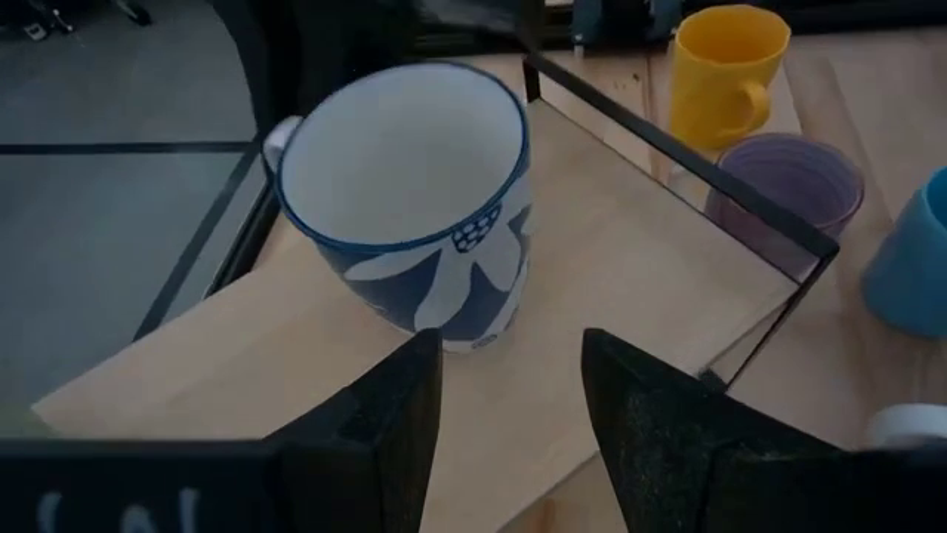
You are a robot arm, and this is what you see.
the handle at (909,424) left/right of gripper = right
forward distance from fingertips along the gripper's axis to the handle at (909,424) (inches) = 4
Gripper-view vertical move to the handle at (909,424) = down
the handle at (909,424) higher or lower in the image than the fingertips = lower
